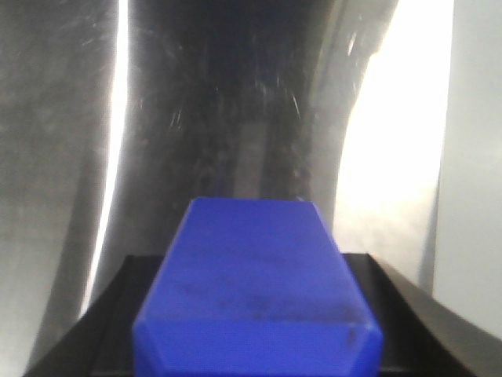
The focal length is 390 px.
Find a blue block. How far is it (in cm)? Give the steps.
Position in the image: (255, 294)
Edges: (151, 287), (358, 287)
Size in pixels = 358 − 151 = 207 px
Real size ≈ 4.0 cm
Distance from the camera = focal length × real size / size in pixels = 390 × 4.0 / 207 = 7.5 cm
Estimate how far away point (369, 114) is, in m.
0.256
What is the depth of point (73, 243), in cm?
23.3
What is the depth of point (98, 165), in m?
0.241
